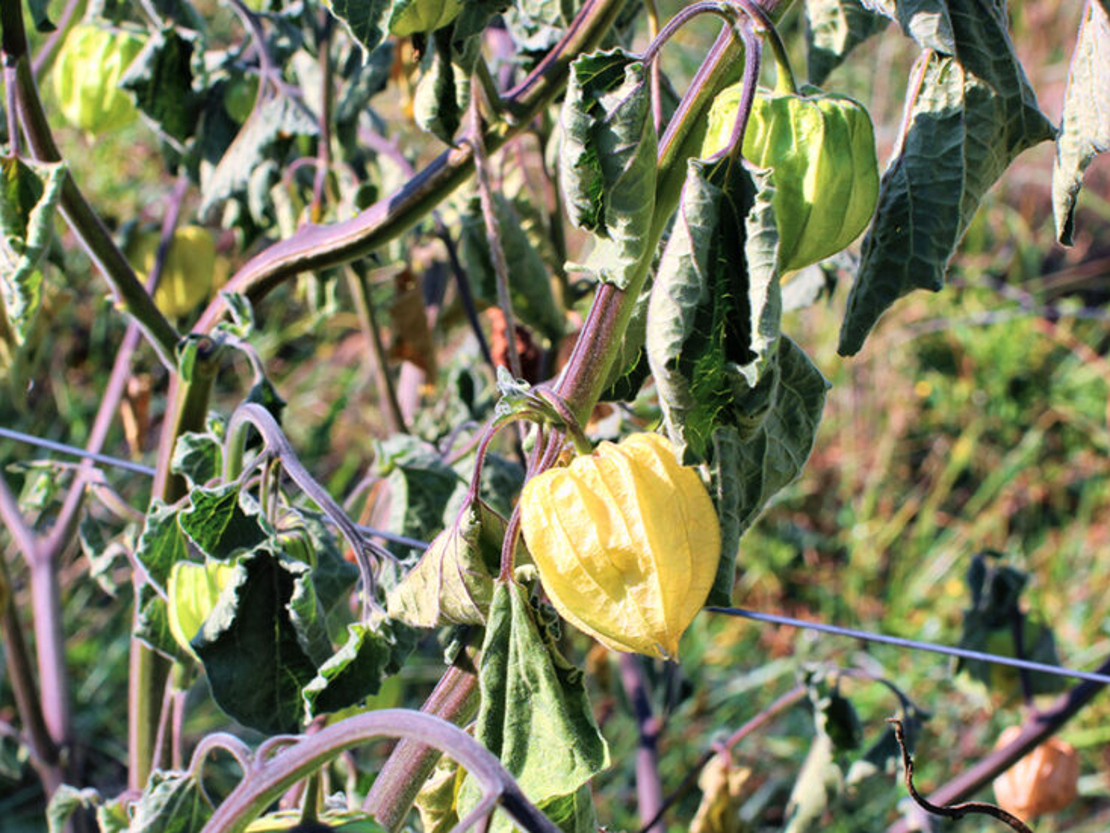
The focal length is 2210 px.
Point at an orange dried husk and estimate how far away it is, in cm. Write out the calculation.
Position in the image: (623, 541)
Endpoints: (592, 454), (667, 655)
Span in pixels = sqrt((667 - 592)^2 + (655 - 454)^2) = 215 px
Physical span ≈ 4.0 cm
Depth = focal length * physical span / span in pixels = 2210 * 4.0 / 215 = 41.1 cm
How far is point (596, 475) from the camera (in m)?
0.409
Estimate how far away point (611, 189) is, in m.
0.406
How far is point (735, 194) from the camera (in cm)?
40.8
